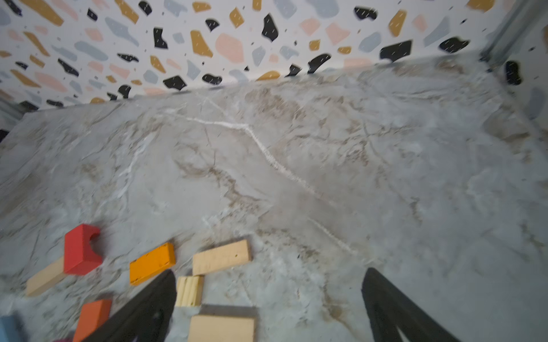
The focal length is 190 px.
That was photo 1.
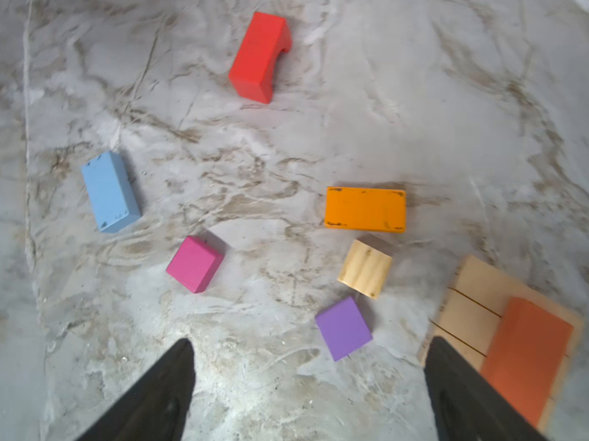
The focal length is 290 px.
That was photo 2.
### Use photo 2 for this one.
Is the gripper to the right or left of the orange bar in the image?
Left.

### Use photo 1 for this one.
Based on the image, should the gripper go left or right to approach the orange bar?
Left.

